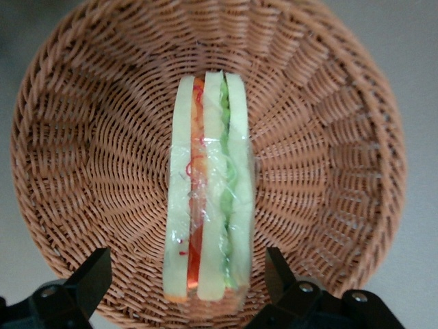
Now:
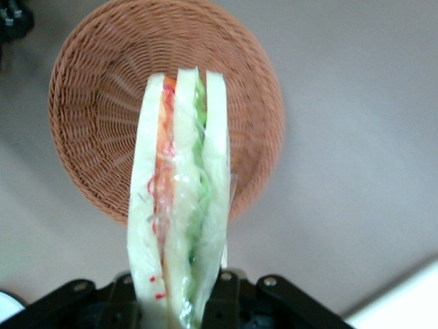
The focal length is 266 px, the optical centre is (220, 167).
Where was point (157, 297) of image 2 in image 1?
moved
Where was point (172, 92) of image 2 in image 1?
moved
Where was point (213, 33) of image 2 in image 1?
[318, 69]
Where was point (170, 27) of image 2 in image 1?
[245, 39]
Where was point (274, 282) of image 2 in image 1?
on the gripper
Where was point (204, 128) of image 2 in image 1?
moved
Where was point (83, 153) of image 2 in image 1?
[57, 197]
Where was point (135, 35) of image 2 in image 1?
[184, 37]
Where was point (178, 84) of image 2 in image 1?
moved
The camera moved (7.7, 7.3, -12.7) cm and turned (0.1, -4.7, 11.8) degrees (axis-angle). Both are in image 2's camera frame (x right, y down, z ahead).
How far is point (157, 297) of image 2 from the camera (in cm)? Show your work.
In image 1: it moved, so can't triangulate
Depth by eye ≈ 10.0 cm
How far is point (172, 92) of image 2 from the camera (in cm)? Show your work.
In image 1: it moved, so can't triangulate
Depth by eye ≈ 12.4 cm
